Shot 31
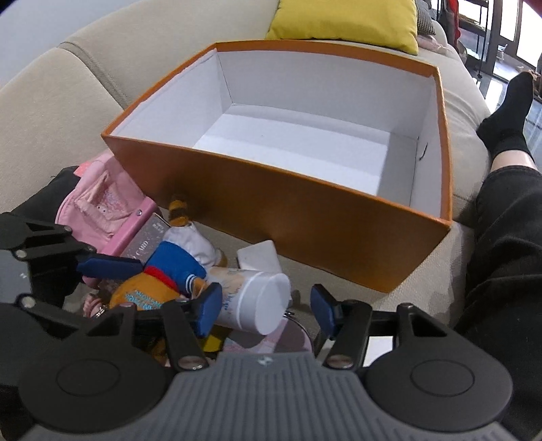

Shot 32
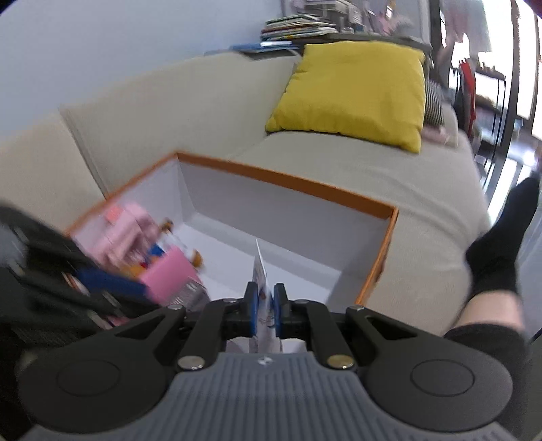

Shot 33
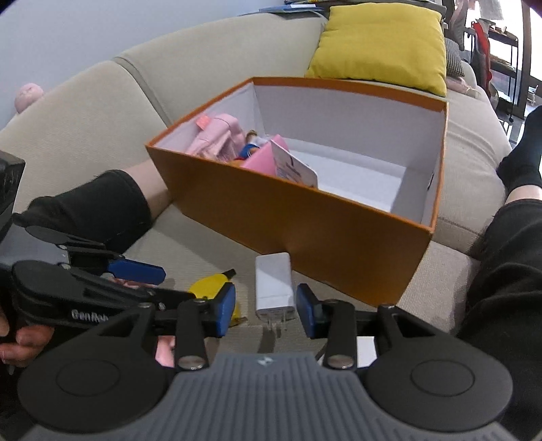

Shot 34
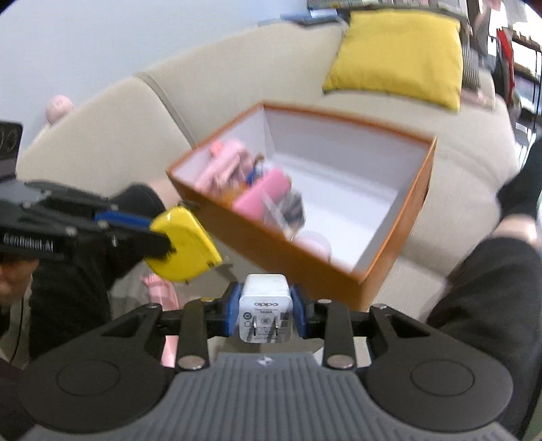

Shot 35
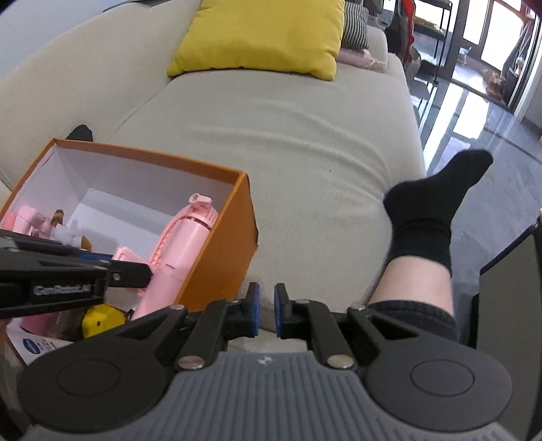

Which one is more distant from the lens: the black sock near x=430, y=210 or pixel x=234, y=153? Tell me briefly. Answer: Pixel x=234, y=153, by depth.
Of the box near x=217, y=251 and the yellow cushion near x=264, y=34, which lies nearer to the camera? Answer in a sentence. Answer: Pretty sure it's the box.
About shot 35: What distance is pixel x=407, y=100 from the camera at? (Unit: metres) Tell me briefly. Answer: Roughly 0.483 meters from the viewpoint.
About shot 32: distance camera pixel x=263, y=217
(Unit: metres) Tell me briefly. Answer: 0.286 meters or so.
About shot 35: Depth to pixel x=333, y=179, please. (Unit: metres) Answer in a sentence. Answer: It's roughly 0.313 meters from the lens.
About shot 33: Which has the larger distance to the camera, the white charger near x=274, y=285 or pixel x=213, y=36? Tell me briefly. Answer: Probably pixel x=213, y=36.
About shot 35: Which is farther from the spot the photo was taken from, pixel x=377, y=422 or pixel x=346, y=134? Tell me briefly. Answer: Pixel x=346, y=134.
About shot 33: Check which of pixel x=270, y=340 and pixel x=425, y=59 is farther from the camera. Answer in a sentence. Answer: It would be pixel x=425, y=59.
